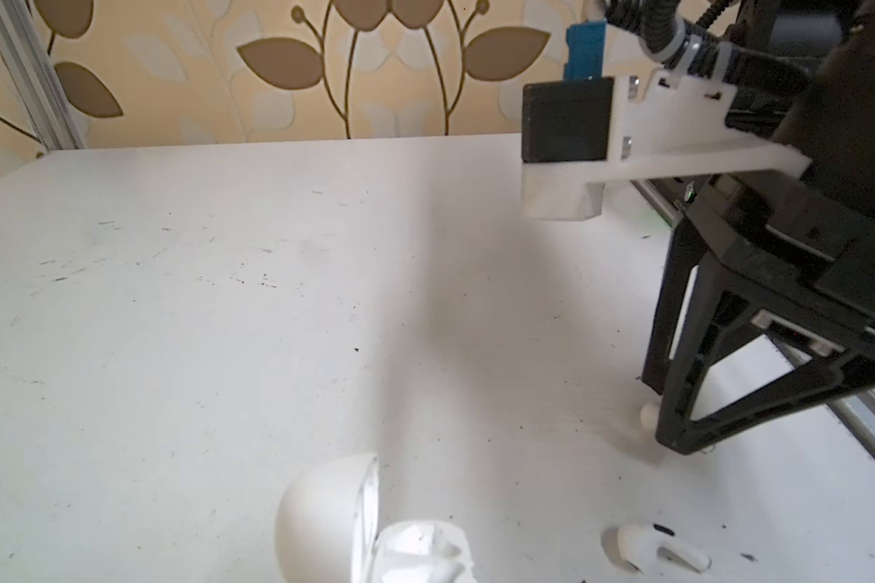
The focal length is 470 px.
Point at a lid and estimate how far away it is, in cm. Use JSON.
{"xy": [325, 530], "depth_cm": 8.1}
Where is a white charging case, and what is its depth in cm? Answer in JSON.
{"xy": [391, 582], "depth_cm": 7.7}
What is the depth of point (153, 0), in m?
0.584
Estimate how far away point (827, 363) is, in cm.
15.9
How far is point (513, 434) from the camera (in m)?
0.229
